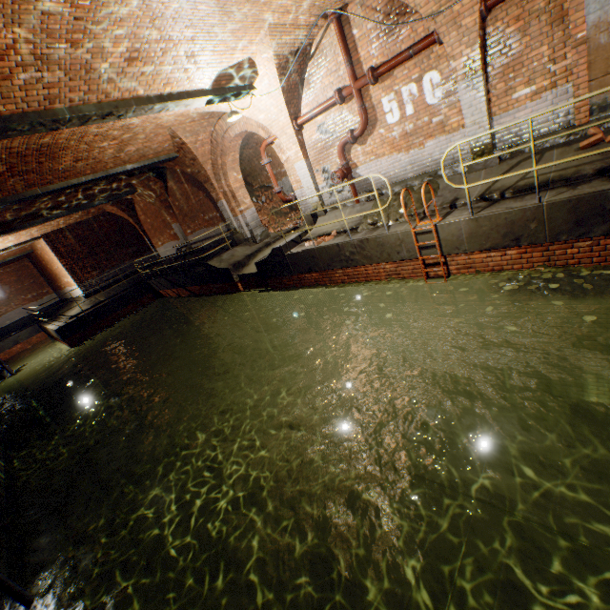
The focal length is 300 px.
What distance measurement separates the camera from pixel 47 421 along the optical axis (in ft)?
53.9

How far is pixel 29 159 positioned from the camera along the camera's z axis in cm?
756

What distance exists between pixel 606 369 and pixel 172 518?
447 inches

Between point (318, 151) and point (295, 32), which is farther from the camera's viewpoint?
point (318, 151)

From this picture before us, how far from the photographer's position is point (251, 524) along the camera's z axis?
7758 millimetres

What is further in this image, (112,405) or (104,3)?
(112,405)

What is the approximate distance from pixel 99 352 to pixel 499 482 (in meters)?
18.1

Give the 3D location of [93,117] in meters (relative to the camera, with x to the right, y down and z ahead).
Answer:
(-4.02, -3.57, 5.81)

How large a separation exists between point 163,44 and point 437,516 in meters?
10.4

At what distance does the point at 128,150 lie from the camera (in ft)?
31.9

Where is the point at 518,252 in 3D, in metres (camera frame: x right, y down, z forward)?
(3.87, -0.96, 5.54)

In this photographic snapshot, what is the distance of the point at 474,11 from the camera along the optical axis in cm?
560

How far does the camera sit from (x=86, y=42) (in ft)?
14.7

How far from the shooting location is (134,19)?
14.9ft

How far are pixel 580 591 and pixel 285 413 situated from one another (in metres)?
7.85

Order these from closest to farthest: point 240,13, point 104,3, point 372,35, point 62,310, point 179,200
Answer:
point 104,3 < point 240,13 < point 372,35 < point 179,200 < point 62,310

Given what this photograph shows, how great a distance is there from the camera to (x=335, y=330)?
32.5ft

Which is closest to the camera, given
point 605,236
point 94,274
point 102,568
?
point 605,236

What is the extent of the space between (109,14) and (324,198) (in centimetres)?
684

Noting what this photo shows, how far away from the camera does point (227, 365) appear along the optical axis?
15125 millimetres

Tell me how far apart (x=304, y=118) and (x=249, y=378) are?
397 inches

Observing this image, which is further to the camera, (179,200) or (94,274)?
(94,274)

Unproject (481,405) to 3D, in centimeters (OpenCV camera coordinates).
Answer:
(429, 244, 740)
